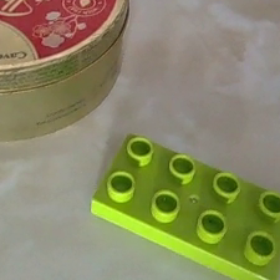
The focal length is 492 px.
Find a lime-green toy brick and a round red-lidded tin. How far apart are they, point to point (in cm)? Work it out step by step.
Lime-green toy brick: pixel (197, 210), depth ≈ 16.2 cm
Round red-lidded tin: pixel (4, 24), depth ≈ 17.8 cm
Gap across the image ≈ 9.3 cm
Depth gap = 17.8 − 16.2 = 1.6 cm
Distance = √(gap across the image² + depth gap²) = √(9.3² + 1.6²) = 9.4 cm
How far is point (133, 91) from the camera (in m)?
0.210
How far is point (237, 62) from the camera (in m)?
0.225
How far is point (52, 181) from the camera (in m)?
0.178
